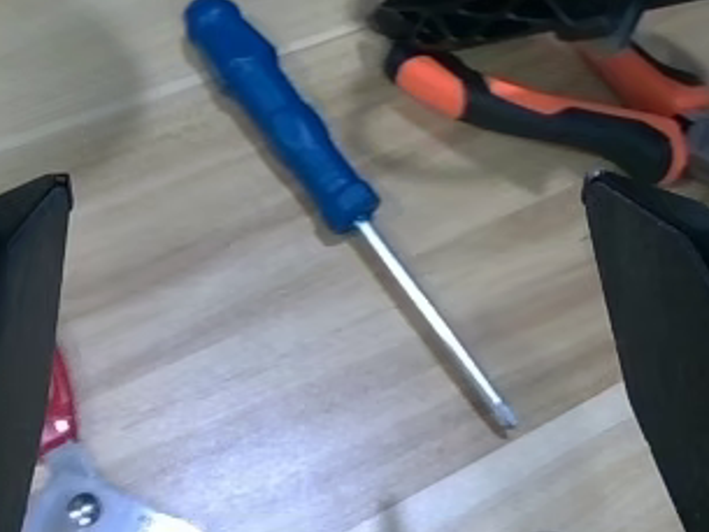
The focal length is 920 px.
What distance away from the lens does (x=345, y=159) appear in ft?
0.867

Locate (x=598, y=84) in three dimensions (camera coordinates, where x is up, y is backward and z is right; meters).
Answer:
(0.062, -0.309, 0.082)

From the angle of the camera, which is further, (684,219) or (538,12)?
(538,12)

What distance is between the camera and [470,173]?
28.5 cm

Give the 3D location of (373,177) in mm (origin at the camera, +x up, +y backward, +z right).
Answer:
(27, -279, 5)

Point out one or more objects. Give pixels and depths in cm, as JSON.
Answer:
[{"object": "orange-and-black-handled pliers", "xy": [621, 114], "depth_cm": 28.4}]

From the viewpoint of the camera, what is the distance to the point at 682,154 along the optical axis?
11.11 inches

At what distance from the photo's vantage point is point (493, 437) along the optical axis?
9.89 inches

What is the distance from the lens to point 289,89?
26.8 centimetres

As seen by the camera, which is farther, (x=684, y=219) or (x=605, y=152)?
(x=605, y=152)

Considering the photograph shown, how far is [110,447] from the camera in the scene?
233mm

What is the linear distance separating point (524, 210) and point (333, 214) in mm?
62

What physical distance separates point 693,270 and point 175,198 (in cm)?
18.6

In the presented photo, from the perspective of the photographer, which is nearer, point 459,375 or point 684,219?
point 684,219

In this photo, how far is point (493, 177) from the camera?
0.286m

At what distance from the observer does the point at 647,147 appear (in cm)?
28.1

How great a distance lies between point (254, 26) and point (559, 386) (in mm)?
147

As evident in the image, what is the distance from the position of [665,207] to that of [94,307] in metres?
0.172
